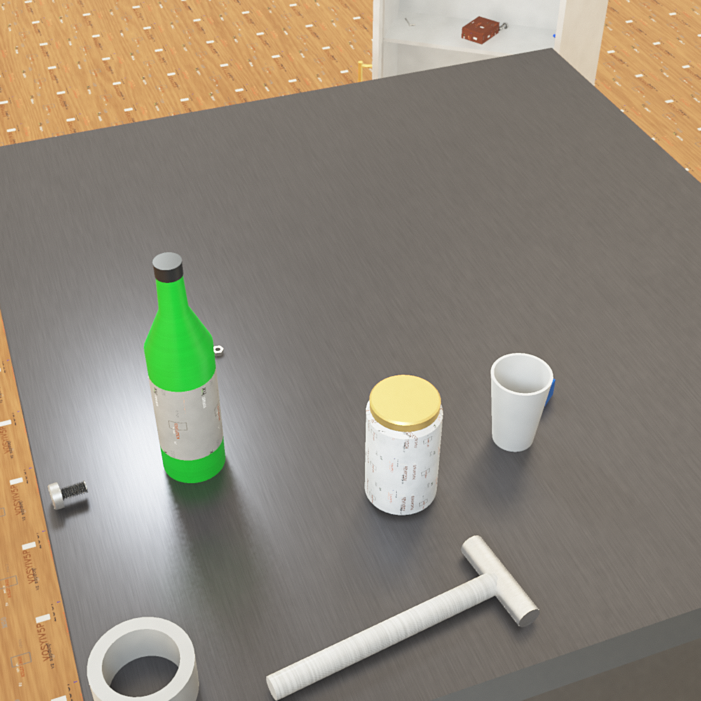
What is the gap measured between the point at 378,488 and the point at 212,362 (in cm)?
23.6

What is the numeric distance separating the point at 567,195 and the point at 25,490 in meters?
1.422

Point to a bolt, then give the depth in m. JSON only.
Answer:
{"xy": [65, 493], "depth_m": 1.267}

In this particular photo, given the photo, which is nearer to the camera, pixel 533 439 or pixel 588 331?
pixel 533 439

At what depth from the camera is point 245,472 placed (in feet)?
4.323

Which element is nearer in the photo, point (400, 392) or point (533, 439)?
point (400, 392)

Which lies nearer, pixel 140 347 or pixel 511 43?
pixel 140 347

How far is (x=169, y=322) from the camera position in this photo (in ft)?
3.819

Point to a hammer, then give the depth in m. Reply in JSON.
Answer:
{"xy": [413, 621], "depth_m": 1.134}

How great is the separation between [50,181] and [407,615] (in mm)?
1011

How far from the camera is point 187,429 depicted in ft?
4.080

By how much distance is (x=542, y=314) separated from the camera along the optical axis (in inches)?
60.56

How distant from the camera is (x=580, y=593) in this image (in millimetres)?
1189

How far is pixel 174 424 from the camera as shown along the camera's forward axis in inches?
48.81

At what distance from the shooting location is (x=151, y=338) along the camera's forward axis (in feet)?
3.889

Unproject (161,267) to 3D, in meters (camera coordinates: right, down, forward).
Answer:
(-0.193, -0.085, 1.124)

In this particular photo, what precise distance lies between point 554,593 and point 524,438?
0.685ft

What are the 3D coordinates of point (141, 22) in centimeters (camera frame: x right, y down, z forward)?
(-80.9, -127.4, 426.1)

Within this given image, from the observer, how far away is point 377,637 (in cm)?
111.9
